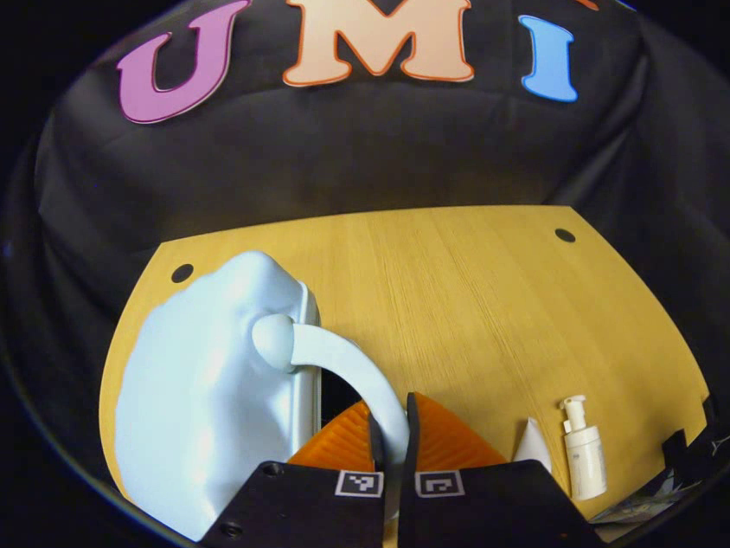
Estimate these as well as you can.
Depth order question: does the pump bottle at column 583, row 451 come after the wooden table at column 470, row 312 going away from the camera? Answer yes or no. no
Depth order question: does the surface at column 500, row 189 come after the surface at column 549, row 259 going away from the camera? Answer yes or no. yes
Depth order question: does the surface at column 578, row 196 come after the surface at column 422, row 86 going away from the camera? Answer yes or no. yes
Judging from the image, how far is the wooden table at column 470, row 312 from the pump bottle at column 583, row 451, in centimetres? ~28.1 centimetres
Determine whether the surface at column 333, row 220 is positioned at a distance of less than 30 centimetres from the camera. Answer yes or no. no
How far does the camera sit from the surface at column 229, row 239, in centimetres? ~57.4 centimetres
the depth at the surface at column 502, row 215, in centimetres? ~58.9 centimetres
